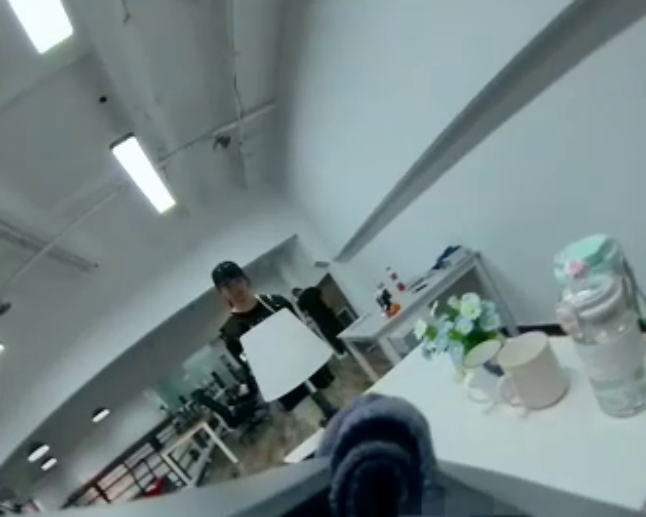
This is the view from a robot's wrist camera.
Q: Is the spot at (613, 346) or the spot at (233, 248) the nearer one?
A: spot at (613, 346)
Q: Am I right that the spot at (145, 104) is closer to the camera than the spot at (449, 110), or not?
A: No
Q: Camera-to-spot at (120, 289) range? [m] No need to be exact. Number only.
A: 3.9
